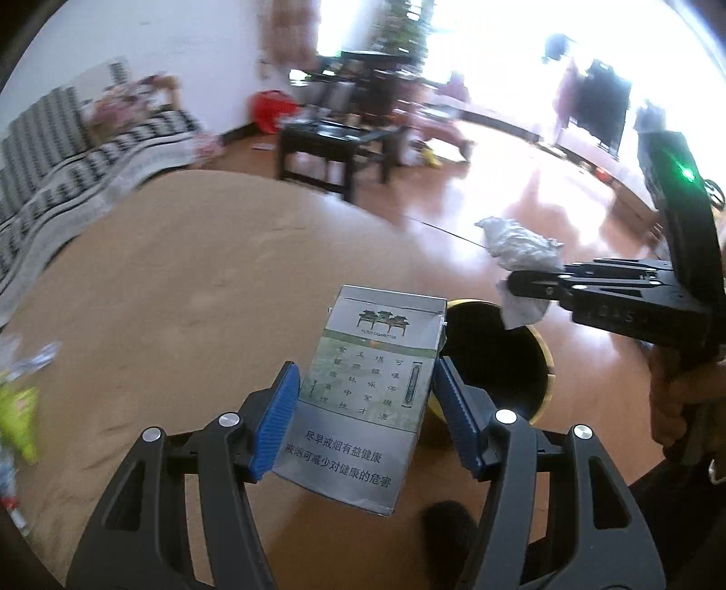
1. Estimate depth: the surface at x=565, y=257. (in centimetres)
I'd say 99.7 cm.
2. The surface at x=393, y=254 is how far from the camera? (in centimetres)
Roughly 25.3 cm from the viewpoint.
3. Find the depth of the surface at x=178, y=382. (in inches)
Somewhere near 6.3 in.
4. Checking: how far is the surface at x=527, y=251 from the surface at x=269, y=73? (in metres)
It's about 2.386 m.
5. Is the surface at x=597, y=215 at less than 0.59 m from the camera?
No.
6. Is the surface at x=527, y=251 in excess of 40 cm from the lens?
No.
